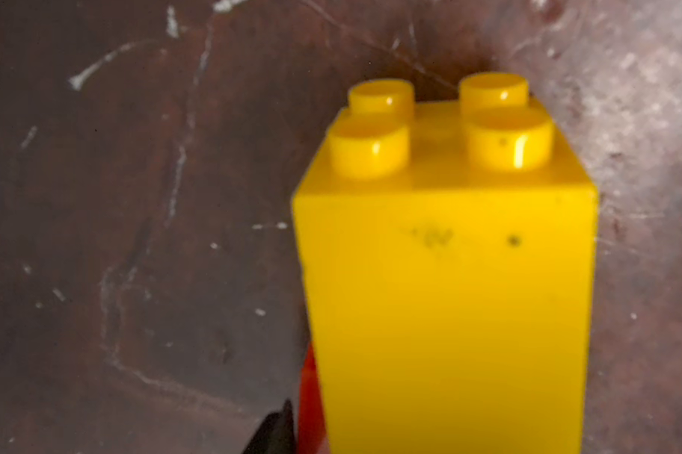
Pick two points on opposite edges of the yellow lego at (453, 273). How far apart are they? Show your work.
True size ≈ 3.2 cm
Edges: (303, 270), (592, 276)
Apparent size = √((592 - 303)² + (276 - 270)²) = 289 px
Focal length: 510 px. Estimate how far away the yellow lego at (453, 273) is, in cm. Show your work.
Distance = focal length · true size / apparent size = 510 · 3.2 / 289 = 5.6 cm
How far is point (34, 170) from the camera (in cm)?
9.3
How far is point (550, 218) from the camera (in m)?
0.052
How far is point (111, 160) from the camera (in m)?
0.091
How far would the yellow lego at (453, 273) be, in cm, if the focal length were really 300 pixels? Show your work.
Distance = focal length · true size / apparent size = 300 · 3.2 / 289 = 3.3 cm
